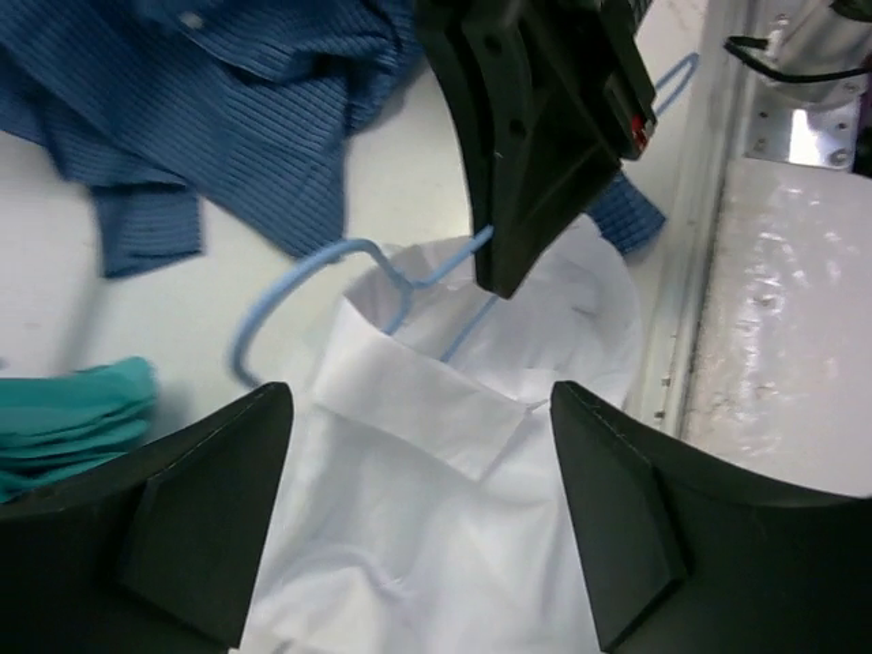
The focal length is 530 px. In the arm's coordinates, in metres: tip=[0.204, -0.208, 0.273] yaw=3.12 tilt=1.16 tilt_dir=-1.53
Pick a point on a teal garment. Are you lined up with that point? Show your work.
Teal garment: pixel (64, 425)
Going straight down, the gripper lands at: (465, 434)
Gap right in the image ≈ -0.221 m
Gap up in the image ≈ 0.007 m
Image right, in the arm's axes = (cos(yaw), sin(yaw)) = (cos(3.12), sin(3.12)) = (-1.000, 0.022)
Image up, in the arm's axes = (-sin(yaw), cos(yaw)) = (-0.022, -1.000)
Move = gap right × image right + gap up × image up = -0.221 × (-1.000, 0.022) + 0.007 × (-0.022, -1.000) = (0.221, -0.012) m
Goal = tip + move = (0.204, -0.208) + (0.221, -0.012) = (0.425, -0.220) m
Length of the move = √(0.221² + (-0.012)²) = 0.221 m
Lined up (within 0.02 m)? 0.221 ≥ 0.02, so no
